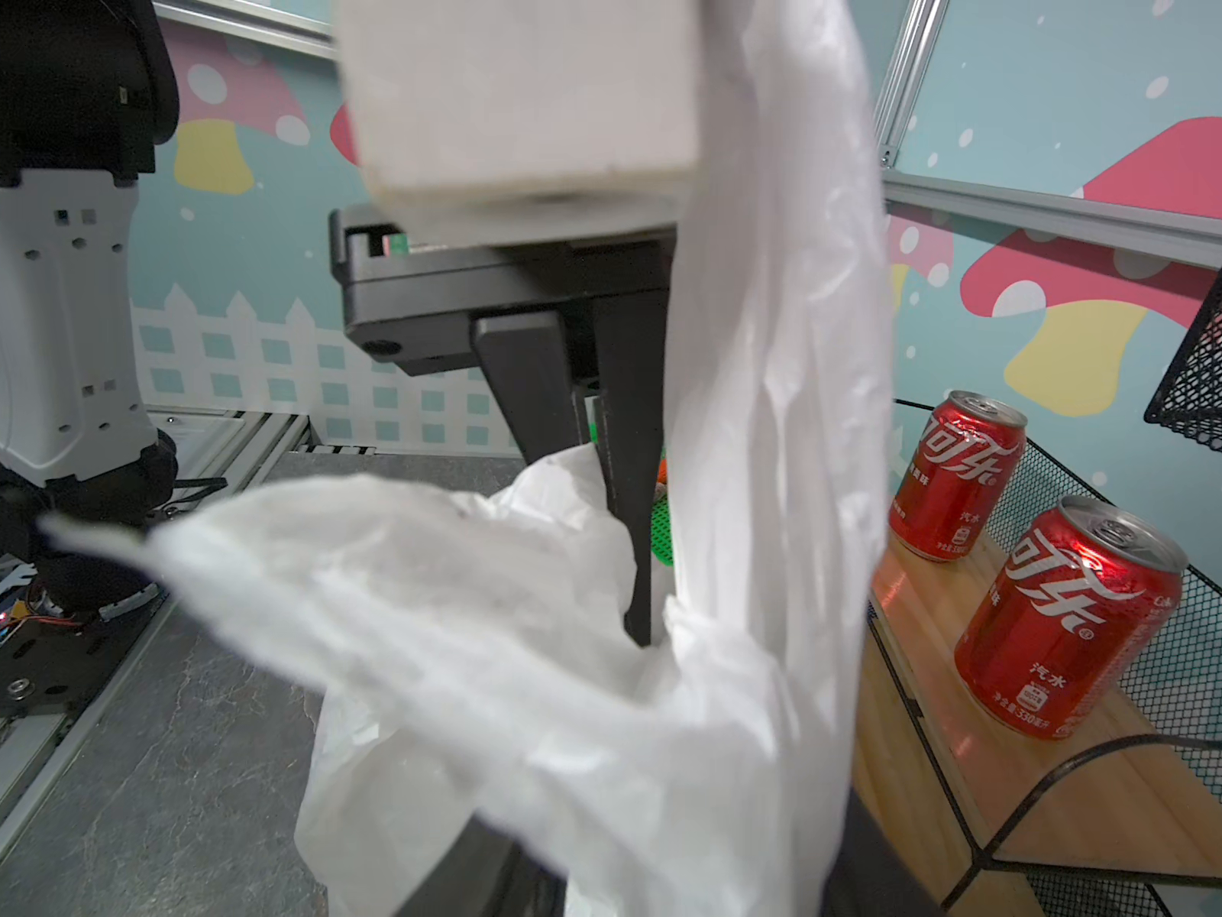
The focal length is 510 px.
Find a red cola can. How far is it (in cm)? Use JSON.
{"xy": [1079, 603], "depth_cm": 24.2}
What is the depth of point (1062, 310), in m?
0.488
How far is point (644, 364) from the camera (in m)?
0.112
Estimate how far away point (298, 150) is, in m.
0.569
